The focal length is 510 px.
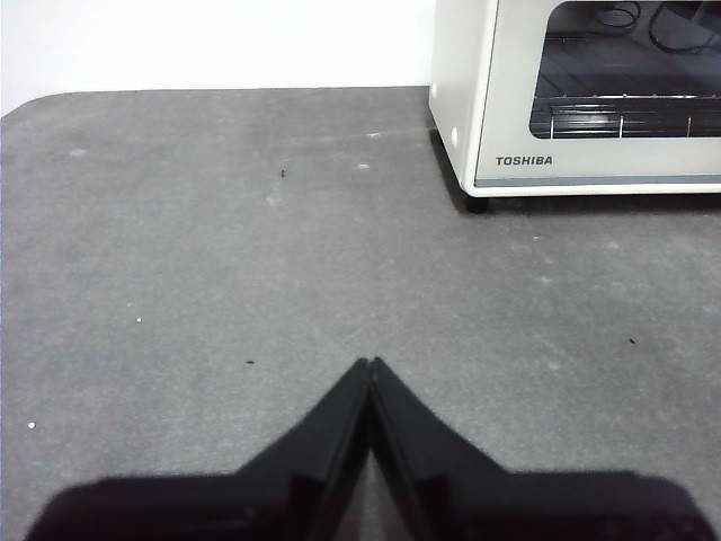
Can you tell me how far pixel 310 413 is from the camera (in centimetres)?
9.7

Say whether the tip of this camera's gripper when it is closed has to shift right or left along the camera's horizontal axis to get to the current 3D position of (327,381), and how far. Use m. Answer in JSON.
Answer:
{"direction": "left", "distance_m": 0.023}

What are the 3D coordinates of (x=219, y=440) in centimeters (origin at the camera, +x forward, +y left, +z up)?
(24.1, 7.0, -7.9)

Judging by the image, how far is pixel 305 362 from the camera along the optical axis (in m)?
0.282

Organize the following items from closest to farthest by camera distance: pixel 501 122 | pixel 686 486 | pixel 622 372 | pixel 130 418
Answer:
pixel 686 486
pixel 130 418
pixel 622 372
pixel 501 122

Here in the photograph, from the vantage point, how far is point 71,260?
1.182ft

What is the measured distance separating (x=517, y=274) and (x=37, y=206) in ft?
1.271

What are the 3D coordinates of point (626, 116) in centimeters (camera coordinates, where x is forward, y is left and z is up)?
(35.9, -18.0, 10.8)

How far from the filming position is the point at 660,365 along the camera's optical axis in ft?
0.915

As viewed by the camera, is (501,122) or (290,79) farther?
(290,79)

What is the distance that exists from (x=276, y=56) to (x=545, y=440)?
23.18 inches

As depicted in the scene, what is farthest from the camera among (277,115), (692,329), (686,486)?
(277,115)

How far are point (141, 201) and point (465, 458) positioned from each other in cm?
41.6

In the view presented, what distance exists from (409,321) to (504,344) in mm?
56

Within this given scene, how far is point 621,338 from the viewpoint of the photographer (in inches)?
11.64

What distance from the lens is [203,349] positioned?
0.952 ft

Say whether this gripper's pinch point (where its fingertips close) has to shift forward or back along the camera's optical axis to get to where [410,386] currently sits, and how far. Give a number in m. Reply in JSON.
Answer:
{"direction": "forward", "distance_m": 0.144}

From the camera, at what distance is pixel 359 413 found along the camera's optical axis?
10.3 centimetres

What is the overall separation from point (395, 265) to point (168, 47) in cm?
48.8

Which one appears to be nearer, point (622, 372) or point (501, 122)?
point (622, 372)

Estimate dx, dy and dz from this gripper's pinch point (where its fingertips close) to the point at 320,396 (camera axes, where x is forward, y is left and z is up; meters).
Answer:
(0.139, 0.026, -0.034)

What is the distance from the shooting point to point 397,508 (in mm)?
89

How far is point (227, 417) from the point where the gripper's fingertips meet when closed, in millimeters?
153

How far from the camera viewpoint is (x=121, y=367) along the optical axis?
27.9cm

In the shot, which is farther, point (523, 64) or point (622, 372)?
point (523, 64)

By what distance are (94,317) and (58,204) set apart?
16.9 cm

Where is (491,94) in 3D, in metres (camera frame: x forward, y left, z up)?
(0.342, -0.082, 0.118)
